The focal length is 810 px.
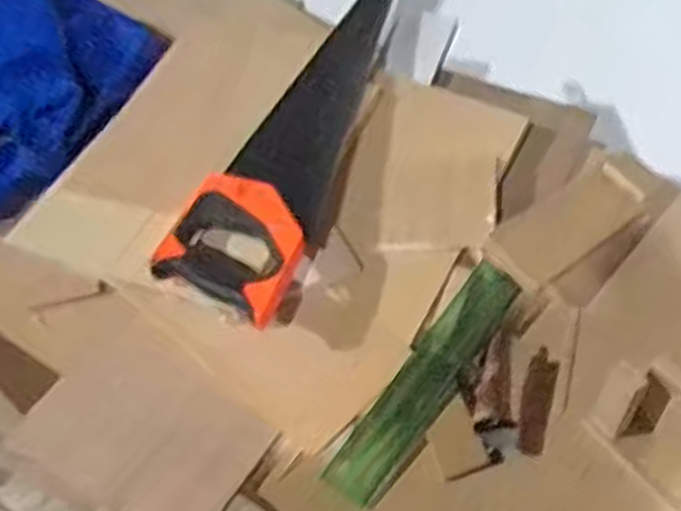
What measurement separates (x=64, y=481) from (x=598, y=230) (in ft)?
1.723

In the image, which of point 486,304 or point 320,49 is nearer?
point 486,304

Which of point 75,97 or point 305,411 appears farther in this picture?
point 75,97

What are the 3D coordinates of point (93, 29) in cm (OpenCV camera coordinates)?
(-21.6, -20.0, 84.8)

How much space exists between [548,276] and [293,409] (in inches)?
10.43

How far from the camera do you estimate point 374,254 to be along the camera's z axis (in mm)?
762

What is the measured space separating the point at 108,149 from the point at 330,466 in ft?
1.145

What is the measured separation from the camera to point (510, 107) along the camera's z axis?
2.834ft

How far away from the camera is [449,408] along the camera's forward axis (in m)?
0.687

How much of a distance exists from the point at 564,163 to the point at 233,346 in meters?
0.387

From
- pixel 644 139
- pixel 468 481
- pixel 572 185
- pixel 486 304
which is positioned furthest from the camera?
pixel 644 139

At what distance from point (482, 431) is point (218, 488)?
0.227 metres

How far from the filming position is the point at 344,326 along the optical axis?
28.51 inches

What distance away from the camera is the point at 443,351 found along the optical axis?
70.9cm

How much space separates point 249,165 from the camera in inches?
31.07

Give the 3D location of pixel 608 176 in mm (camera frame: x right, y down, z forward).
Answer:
(276, -82, 815)

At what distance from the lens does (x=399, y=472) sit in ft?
2.202

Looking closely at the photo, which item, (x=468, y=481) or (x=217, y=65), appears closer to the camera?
(x=468, y=481)

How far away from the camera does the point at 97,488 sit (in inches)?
27.68

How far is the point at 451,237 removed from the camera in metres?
0.767

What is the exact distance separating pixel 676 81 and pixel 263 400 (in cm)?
89.9

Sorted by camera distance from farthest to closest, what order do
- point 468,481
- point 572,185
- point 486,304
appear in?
1. point 572,185
2. point 486,304
3. point 468,481

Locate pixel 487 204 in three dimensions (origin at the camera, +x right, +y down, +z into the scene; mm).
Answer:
(145, -48, 792)
